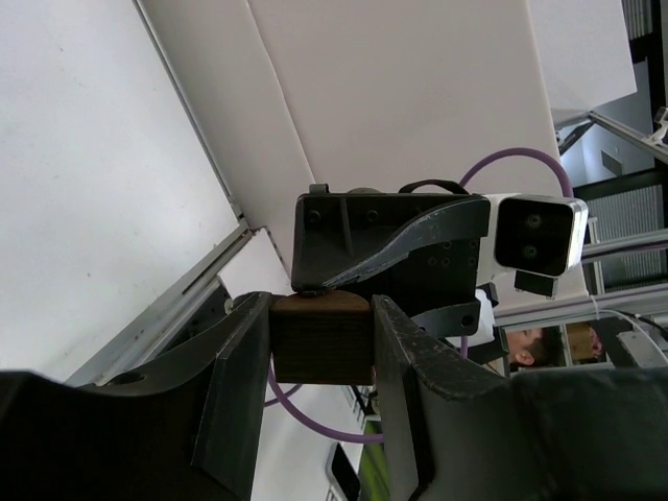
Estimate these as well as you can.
- am i right that the dark reddish-brown block @ (321,340) is further from camera than the surface at (44,304)
Return a boolean.
= false
- How far away from the viewer does the surface at (353,158) sit, in inches?
= 28.1
- How far away does the surface at (346,331) sit from the point where this was shot, in inches?
= 5.3
